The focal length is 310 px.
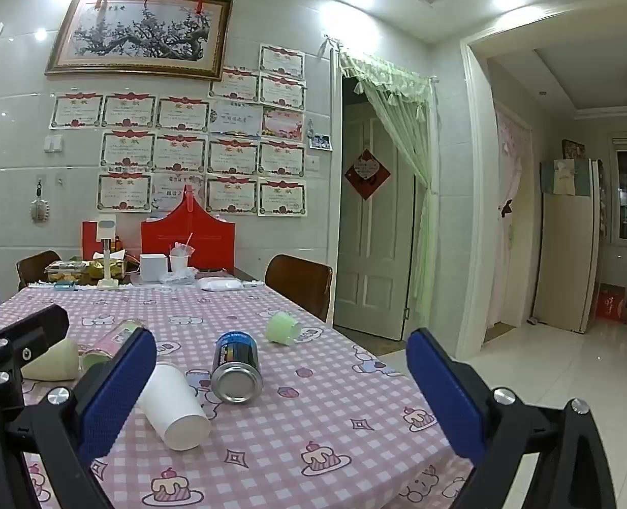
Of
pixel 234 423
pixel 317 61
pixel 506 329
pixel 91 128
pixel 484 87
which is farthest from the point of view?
pixel 506 329

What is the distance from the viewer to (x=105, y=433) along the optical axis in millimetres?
65

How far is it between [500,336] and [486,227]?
119.2cm

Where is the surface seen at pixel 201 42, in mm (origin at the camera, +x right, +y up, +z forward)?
(-562, 1121, 1308)

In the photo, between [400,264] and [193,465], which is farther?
[400,264]

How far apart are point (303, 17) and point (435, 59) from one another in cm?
119.2

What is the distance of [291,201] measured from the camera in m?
1.687

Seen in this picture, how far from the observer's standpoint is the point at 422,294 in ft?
7.564

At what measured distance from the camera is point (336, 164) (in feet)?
5.892

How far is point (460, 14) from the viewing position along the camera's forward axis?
1.610 m

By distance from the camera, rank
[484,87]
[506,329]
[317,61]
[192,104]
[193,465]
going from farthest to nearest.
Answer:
[506,329]
[484,87]
[317,61]
[192,104]
[193,465]

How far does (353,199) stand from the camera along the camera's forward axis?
2.649 metres

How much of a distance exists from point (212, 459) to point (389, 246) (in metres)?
2.348

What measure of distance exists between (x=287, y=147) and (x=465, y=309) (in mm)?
1638

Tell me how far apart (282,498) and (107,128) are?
5.165 ft

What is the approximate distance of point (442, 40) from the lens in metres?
1.982

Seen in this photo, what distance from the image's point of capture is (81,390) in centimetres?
6.5

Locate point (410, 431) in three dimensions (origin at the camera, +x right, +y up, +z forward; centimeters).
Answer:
(12.1, -21.1, 32.1)

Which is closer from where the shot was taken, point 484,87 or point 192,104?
point 192,104

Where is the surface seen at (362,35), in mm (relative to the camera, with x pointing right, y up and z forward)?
(386, 1523, 1799)

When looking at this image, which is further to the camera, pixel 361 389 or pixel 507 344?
pixel 507 344

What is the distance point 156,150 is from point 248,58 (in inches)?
28.58

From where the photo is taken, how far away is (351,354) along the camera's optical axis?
55.1cm
